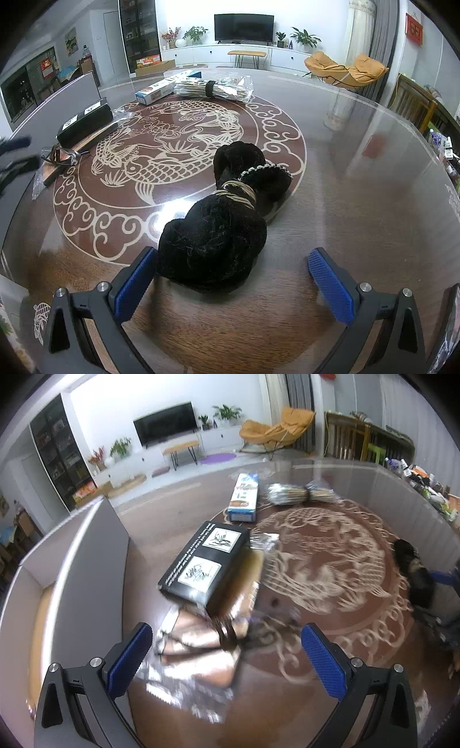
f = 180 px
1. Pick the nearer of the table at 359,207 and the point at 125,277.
point at 125,277
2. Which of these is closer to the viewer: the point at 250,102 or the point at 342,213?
point at 342,213
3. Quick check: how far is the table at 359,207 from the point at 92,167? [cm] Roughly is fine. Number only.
31
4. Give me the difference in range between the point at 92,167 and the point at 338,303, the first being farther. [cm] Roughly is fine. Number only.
11
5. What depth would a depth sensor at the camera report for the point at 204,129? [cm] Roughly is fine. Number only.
21
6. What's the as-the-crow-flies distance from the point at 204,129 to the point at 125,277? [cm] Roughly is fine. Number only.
19
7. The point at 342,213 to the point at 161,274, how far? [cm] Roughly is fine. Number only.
15
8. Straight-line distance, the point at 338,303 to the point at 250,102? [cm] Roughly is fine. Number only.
28
